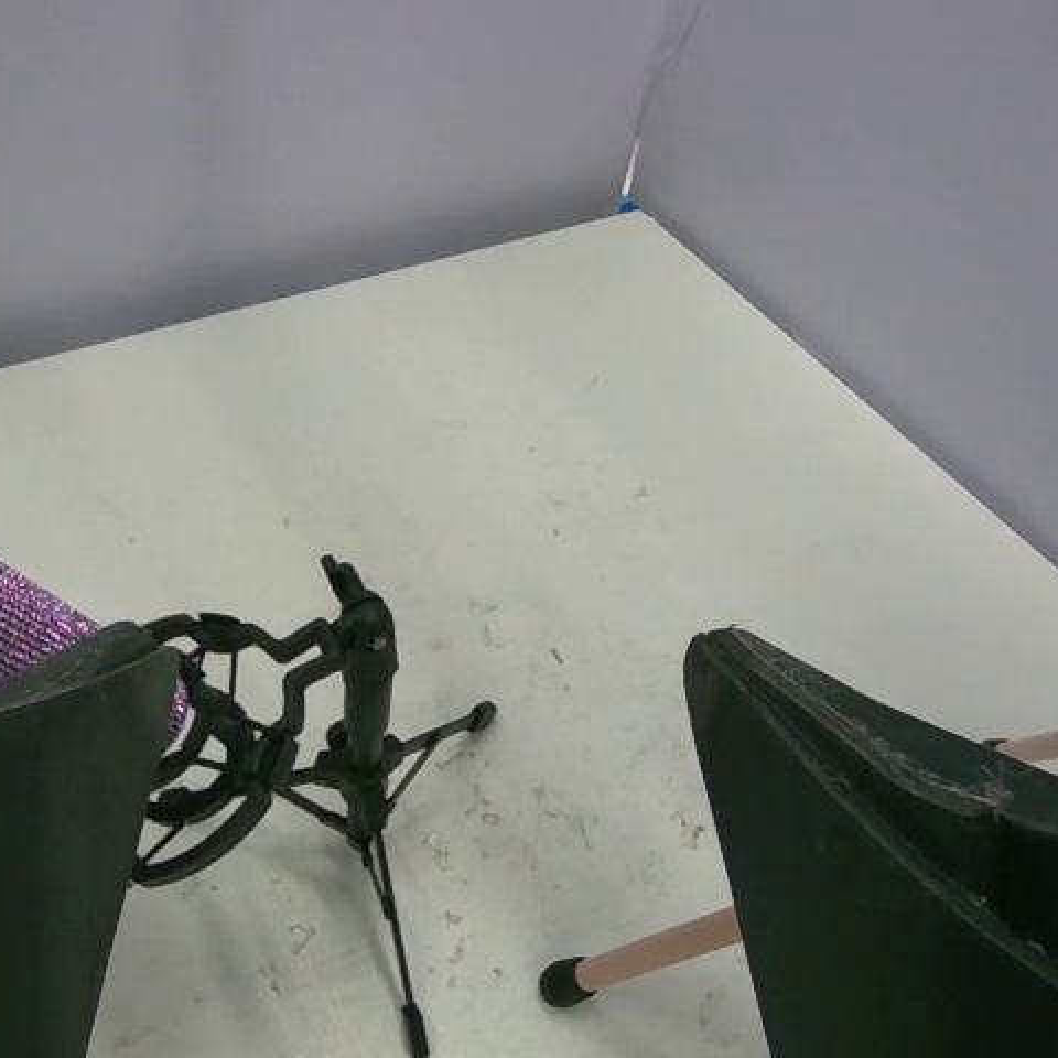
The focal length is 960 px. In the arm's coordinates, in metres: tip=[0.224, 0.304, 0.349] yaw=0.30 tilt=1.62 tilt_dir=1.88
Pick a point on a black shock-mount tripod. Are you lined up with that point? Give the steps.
Black shock-mount tripod: at (369, 666)
Where the gripper would land if lowered vertically: below the image
Gap right in the image ~ -0.011 m
Gap up in the image ~ 0.113 m
Image right, in the arm's axes = (cos(yaw), sin(yaw)) = (cos(0.30), sin(0.30)) = (0.955, 0.296)
Image up, in the arm's axes = (-sin(yaw), cos(yaw)) = (-0.296, 0.955)
Move = gap right * image right + gap up * image up = -0.011 * (0.955, 0.296) + 0.113 * (-0.296, 0.955) = (-0.044, 0.105) m
New position = tip + move = (0.224, 0.304) + (-0.044, 0.105) = (0.180, 0.409) m
Length of the move = sqrt((-0.044)**2 + 0.105**2) = 0.114 m
Lined up (within 0.02 m)? 0.114 >= 0.02, so no
